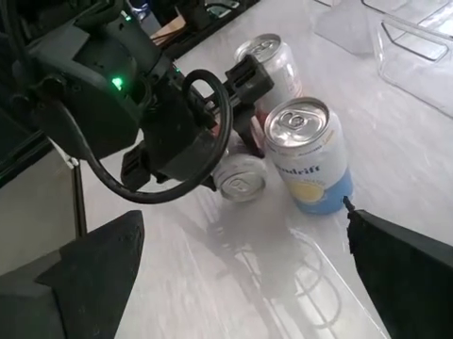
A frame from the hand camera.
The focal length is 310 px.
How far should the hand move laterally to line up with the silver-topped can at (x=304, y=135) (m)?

Right by 0.056m

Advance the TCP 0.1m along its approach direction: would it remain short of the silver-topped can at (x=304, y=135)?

Yep

